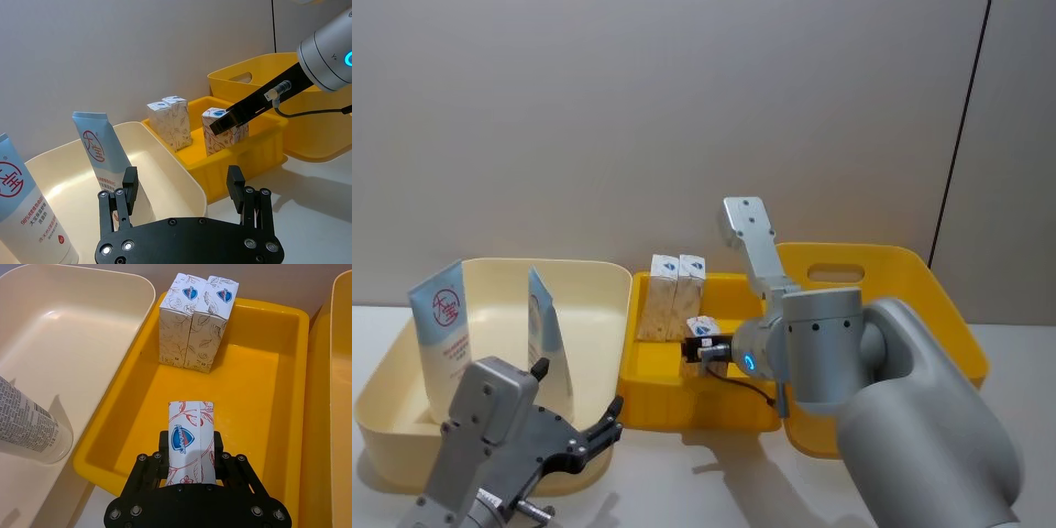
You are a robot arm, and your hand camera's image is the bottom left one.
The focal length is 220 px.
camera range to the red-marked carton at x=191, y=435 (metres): 0.16
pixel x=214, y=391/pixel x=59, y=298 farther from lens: pixel x=59, y=298
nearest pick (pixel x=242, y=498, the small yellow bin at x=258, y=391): pixel x=242, y=498
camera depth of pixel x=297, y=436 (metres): 0.18
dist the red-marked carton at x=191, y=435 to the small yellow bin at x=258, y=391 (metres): 0.16
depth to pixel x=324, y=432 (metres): 0.14
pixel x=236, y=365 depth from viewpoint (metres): 0.30
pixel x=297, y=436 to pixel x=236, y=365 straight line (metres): 0.14
